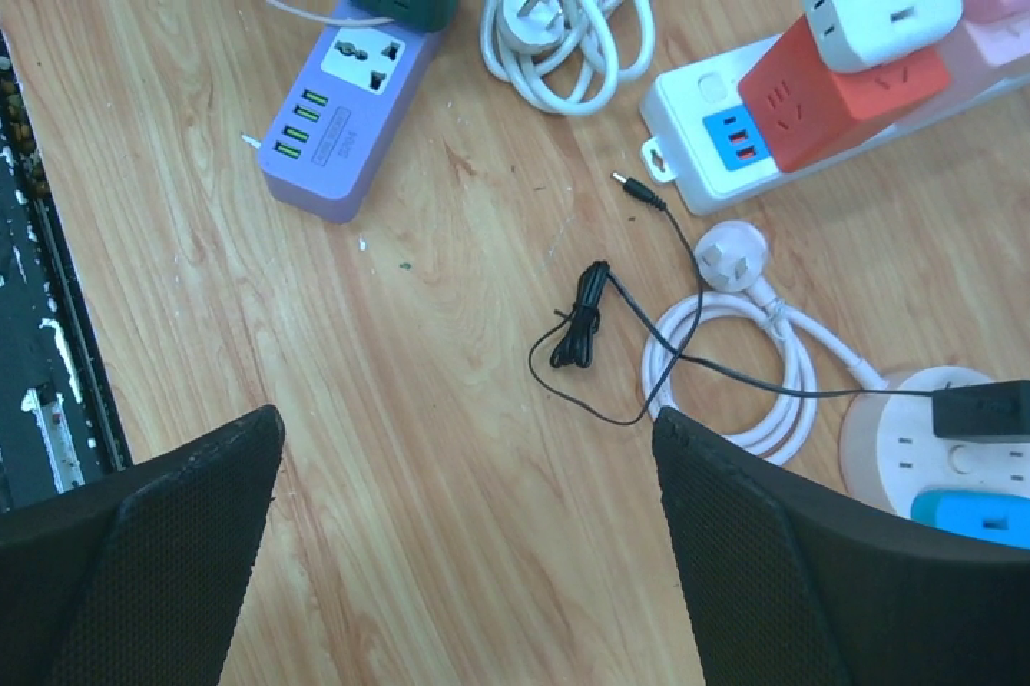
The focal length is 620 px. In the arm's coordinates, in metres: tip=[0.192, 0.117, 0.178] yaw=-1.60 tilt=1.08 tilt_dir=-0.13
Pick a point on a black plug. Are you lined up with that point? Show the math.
Black plug: at (1016, 411)
Going straight down, the gripper lands at: (418, 445)
Error right in the image ~ 0.266 m
Error up in the image ~ 0.013 m
Image right, in the arm's axes = (cos(yaw), sin(yaw)) = (cos(-1.60), sin(-1.60)) = (-0.029, -1.000)
Image up, in the arm's axes = (-sin(yaw), cos(yaw)) = (1.000, -0.029)
Move = error right * image right + error up * image up = 0.266 * (-0.029, -1.000) + 0.013 * (1.000, -0.029) = (0.005, -0.266) m
Target = tip + move = (0.192, 0.117) + (0.005, -0.266) = (0.197, -0.149) m
Length of the move = sqrt(0.005**2 + (-0.266)**2) = 0.266 m
Lined up (within 0.02 m)? 0.266 >= 0.02, so no
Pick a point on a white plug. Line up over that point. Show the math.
White plug: at (868, 32)
Going straight down, the gripper lands at: (418, 445)
Error right in the image ~ 0.183 m
Error up in the image ~ 0.173 m
Image right, in the arm's axes = (cos(yaw), sin(yaw)) = (cos(-1.60), sin(-1.60)) = (-0.029, -1.000)
Image up, in the arm's axes = (-sin(yaw), cos(yaw)) = (1.000, -0.029)
Move = error right * image right + error up * image up = 0.183 * (-0.029, -1.000) + 0.173 * (1.000, -0.029) = (0.168, -0.188) m
Target = tip + move = (0.192, 0.117) + (0.168, -0.188) = (0.360, -0.071) m
Length of the move = sqrt(0.168**2 + (-0.188)**2) = 0.252 m
Lined up before the move (within 0.02 m)? 0.252 >= 0.02, so no
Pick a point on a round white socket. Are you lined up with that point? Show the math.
Round white socket: at (903, 464)
Going straight down, the gripper lands at: (418, 445)
Error right in the image ~ 0.247 m
Error up in the image ~ -0.011 m
Image right, in the arm's axes = (cos(yaw), sin(yaw)) = (cos(-1.60), sin(-1.60)) = (-0.029, -1.000)
Image up, in the arm's axes = (-sin(yaw), cos(yaw)) = (1.000, -0.029)
Move = error right * image right + error up * image up = 0.247 * (-0.029, -1.000) + (-0.011) * (1.000, -0.029) = (-0.018, -0.247) m
Target = tip + move = (0.192, 0.117) + (-0.018, -0.247) = (0.174, -0.130) m
Length of the move = sqrt((-0.018)**2 + (-0.247)**2) = 0.248 m
Lined up (within 0.02 m)? 0.248 >= 0.02, so no
